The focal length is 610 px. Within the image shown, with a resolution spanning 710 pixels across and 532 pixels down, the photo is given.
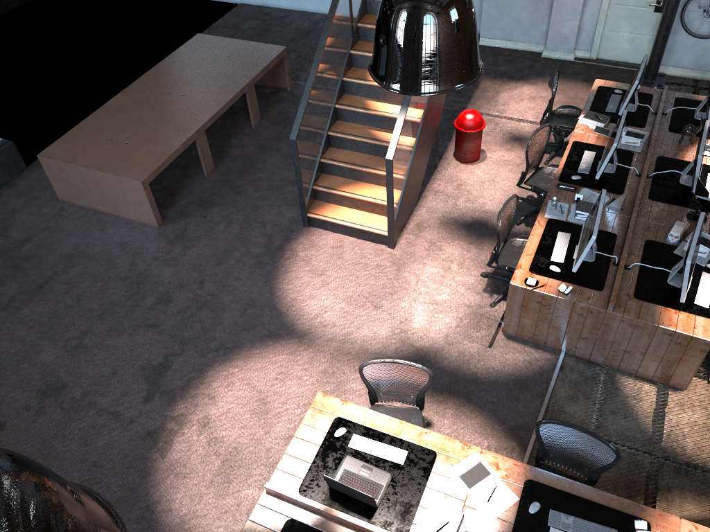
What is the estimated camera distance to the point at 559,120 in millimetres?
8145

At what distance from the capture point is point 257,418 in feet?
18.8

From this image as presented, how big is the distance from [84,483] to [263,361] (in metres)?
1.90

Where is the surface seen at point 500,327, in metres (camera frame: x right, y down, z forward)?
(1.50, 0.64, 6.34)

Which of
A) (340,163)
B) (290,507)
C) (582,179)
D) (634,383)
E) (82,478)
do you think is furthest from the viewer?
(340,163)

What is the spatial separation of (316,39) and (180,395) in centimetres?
767

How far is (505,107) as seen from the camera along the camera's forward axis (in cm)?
929

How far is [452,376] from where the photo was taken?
5941 millimetres

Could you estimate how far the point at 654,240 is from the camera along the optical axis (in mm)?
6054

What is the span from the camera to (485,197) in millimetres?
7810

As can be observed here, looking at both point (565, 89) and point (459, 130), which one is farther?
point (565, 89)

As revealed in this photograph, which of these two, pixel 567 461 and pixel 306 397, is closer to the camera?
pixel 567 461

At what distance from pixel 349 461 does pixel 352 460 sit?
0.09 feet

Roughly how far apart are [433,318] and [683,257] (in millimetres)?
2470

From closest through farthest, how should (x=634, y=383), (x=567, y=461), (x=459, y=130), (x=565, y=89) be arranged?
(x=567, y=461), (x=634, y=383), (x=459, y=130), (x=565, y=89)

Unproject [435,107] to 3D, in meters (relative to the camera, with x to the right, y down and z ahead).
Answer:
(0.97, -1.92, 7.43)

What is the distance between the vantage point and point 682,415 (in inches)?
217

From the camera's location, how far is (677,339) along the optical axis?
209 inches

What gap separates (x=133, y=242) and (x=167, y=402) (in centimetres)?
250

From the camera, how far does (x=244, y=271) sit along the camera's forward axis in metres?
7.14

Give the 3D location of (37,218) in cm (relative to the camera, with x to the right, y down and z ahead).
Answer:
(-416, -62, 805)

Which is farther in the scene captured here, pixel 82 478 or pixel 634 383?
pixel 634 383

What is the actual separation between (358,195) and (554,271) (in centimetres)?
252
